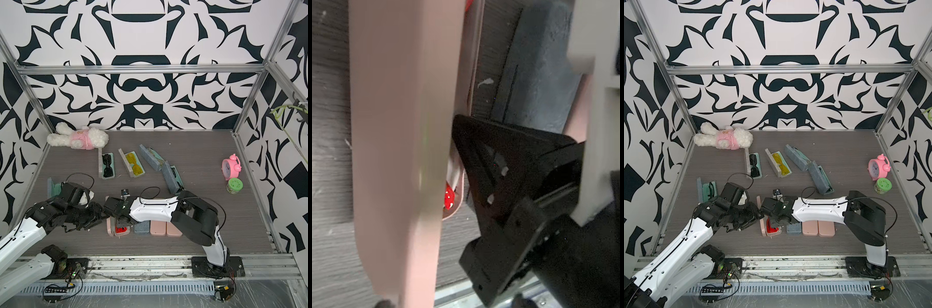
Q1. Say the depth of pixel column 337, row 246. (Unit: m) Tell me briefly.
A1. I'd say 0.181 m.

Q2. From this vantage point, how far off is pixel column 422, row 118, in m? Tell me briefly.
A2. About 0.100 m.

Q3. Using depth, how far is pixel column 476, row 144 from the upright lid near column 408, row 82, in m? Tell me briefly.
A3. About 0.094 m apart.

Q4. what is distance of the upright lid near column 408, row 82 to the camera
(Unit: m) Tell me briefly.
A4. The upright lid near column 408, row 82 sits about 0.099 m away.

